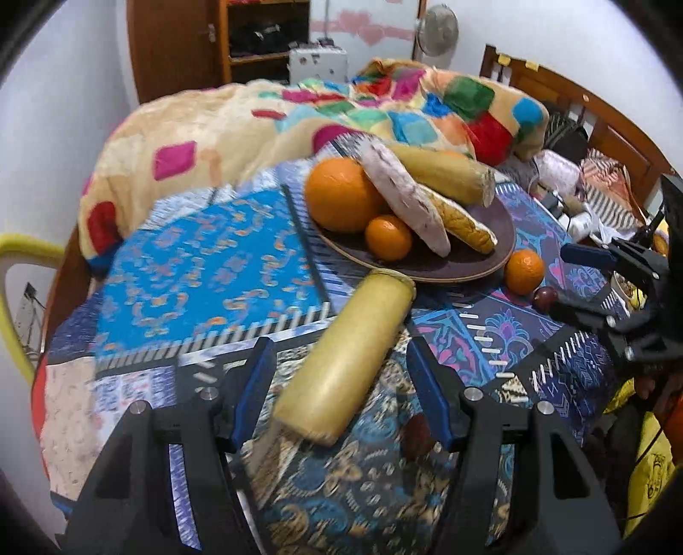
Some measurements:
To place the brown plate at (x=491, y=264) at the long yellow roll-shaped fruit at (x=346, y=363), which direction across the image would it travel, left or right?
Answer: left
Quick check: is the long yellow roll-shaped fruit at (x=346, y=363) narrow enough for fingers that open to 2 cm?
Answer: nope
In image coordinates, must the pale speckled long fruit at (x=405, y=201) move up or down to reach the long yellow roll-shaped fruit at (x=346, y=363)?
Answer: down
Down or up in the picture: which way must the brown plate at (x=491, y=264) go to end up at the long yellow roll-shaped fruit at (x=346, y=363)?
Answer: down
